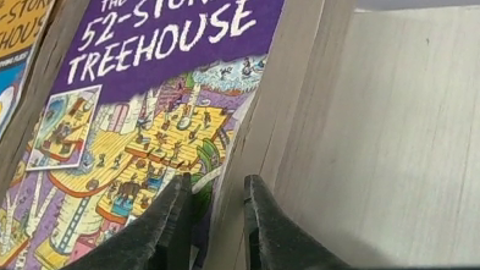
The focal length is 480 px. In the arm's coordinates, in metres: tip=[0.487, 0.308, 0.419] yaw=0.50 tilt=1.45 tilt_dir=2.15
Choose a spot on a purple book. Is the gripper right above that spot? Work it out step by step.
Purple book: pixel (158, 80)
Spot straight below the gripper: (220, 186)
Gap right in the picture ≈ -0.029 m
Gap up in the picture ≈ 0.053 m
Picture right, in the arm's axes = (cos(yaw), sin(yaw)) = (cos(0.50), sin(0.50)) = (0.878, 0.479)
Picture up, in the arm's axes = (-sin(yaw), cos(yaw)) = (-0.479, 0.878)
Move = gap right * picture right + gap up * picture up = -0.029 * (0.878, 0.479) + 0.053 * (-0.479, 0.878) = (-0.051, 0.033) m
New position = tip + move = (0.487, 0.308) + (-0.051, 0.033) = (0.436, 0.341) m
Distance to move = sqrt((-0.051)^2 + 0.033^2) = 0.061 m
Lined up (within 0.02 m)? 0.061 >= 0.02, so no
